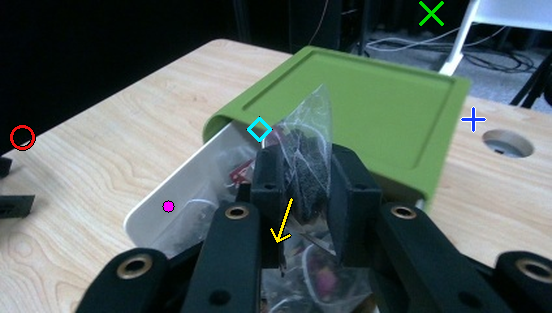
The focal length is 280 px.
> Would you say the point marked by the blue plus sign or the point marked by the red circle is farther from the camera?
The farther one is the point marked by the red circle.
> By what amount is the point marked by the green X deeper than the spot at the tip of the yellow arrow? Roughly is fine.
174 cm more distance.
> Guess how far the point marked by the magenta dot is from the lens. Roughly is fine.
It's 18 cm away.
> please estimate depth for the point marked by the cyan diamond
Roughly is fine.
The point marked by the cyan diamond sits about 18 cm away.
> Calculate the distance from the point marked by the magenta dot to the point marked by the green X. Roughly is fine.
I'd say 218 cm.
